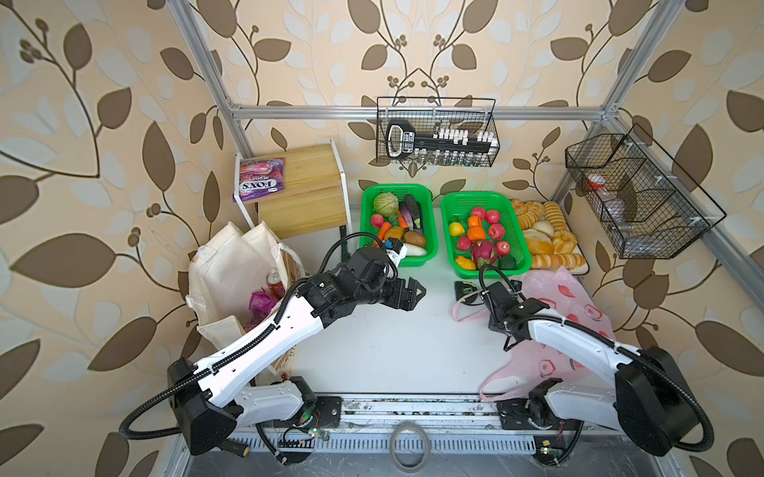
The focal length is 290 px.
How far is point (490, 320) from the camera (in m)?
0.803
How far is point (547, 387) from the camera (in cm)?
65.8
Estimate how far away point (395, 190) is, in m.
1.180
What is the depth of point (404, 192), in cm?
119.0
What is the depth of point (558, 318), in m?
0.557
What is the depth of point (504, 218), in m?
1.114
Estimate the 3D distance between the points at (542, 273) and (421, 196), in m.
0.514
